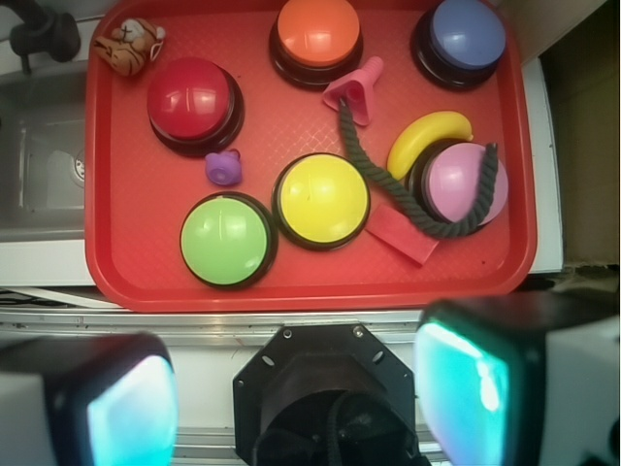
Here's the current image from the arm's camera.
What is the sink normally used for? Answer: Washing
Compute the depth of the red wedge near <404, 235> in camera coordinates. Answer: 281 mm
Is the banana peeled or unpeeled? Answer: Unpeeled
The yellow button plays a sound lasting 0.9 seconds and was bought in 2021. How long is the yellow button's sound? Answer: 0.9 seconds
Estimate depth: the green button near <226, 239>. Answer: 254 mm
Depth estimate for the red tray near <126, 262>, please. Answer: 288 mm
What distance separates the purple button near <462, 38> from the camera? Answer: 268 mm
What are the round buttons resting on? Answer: They are resting on a red tray.
